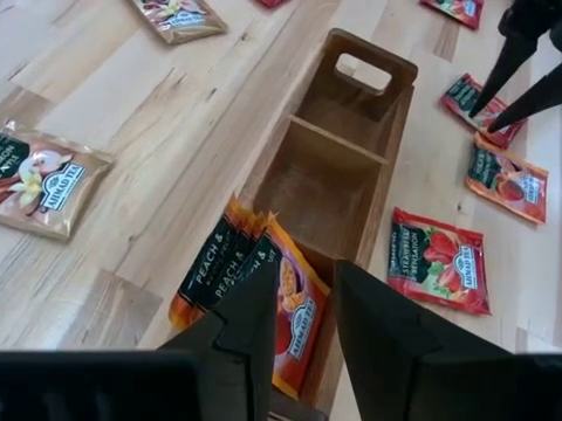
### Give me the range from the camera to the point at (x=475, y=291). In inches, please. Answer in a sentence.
The estimated depth of the point at (x=475, y=291) from the camera is 10.4 in.

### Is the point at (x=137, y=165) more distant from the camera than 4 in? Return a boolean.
true

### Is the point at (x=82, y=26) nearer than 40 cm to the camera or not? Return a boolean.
true

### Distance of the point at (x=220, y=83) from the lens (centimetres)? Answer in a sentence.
From where the picture was taken, the point at (x=220, y=83) is about 30.2 cm away.

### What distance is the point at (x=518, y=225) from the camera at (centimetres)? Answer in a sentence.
The point at (x=518, y=225) sits 30.9 cm from the camera.

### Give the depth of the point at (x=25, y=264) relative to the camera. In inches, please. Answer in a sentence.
From where the picture was taken, the point at (x=25, y=264) is about 8.0 in away.

